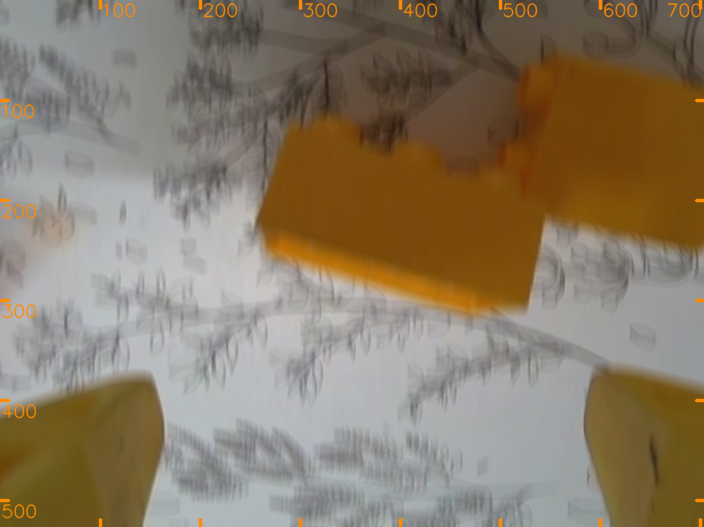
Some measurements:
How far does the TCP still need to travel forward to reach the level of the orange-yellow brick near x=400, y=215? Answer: Roughly 1.7 cm.
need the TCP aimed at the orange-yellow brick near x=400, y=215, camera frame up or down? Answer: Up.
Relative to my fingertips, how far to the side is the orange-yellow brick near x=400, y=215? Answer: Right: 0.5 cm.
